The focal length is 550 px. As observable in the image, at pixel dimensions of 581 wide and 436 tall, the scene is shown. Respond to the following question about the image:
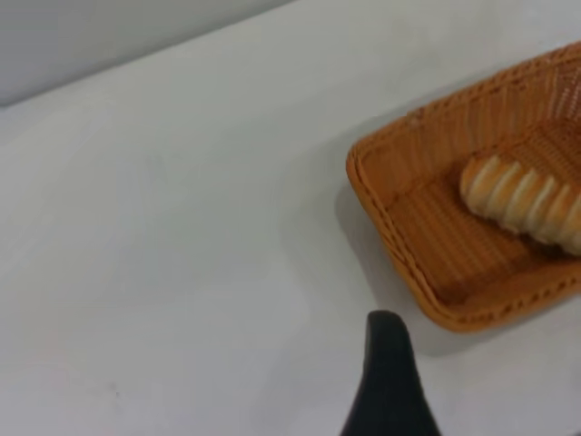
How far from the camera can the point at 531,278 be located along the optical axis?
489mm

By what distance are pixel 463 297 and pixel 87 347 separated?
352 millimetres

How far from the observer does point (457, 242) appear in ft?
1.76

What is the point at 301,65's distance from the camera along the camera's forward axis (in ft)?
2.13

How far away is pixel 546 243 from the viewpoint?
0.53m

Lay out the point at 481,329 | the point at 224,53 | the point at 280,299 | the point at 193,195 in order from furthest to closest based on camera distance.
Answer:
1. the point at 224,53
2. the point at 193,195
3. the point at 280,299
4. the point at 481,329

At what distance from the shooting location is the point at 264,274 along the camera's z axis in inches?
21.57

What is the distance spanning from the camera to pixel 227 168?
0.60 m

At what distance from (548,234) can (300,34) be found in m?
0.36

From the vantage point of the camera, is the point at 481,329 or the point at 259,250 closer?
the point at 481,329

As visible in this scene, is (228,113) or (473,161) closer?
(473,161)

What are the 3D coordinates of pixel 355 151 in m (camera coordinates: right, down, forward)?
(0.051, -0.065, 0.490)

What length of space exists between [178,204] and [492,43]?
15.93 inches

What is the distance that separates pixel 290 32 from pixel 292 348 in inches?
14.88

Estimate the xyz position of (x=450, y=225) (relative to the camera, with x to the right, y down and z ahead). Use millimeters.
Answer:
(150, 1, 543)

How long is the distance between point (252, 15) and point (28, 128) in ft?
0.96

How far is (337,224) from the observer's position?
56.7 centimetres

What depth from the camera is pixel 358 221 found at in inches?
22.37

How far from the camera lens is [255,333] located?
0.52 meters

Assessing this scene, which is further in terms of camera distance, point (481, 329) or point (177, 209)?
point (177, 209)

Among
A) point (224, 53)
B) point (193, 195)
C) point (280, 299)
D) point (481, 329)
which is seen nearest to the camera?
point (481, 329)

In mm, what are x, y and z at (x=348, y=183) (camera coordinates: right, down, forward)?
(54, -43, 586)
